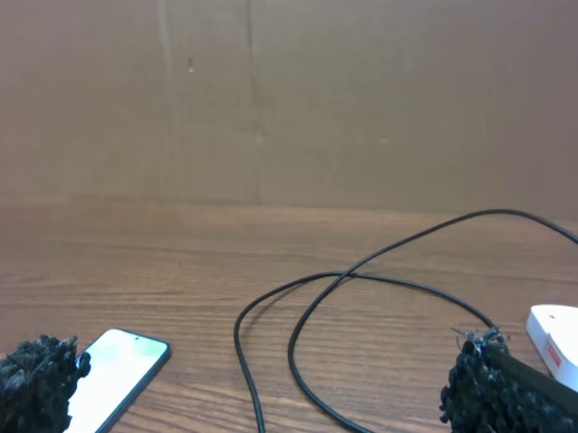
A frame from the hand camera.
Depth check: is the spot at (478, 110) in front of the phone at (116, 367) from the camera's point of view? no
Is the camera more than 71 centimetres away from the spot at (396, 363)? no
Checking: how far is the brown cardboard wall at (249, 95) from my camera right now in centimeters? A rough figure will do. Close to 60 centimetres.
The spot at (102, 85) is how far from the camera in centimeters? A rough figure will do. Depth: 63 centimetres.
